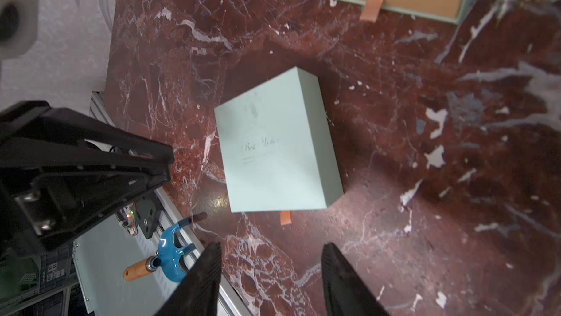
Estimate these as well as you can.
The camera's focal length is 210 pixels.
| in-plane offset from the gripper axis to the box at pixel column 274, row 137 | 0.3 centimeters to the right; 1.4 centimeters up. |
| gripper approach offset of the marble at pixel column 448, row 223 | 2.8 centimeters. |
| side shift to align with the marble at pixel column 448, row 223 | 10.8 centimeters to the right. |
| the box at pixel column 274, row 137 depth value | 15.8 centimeters. |
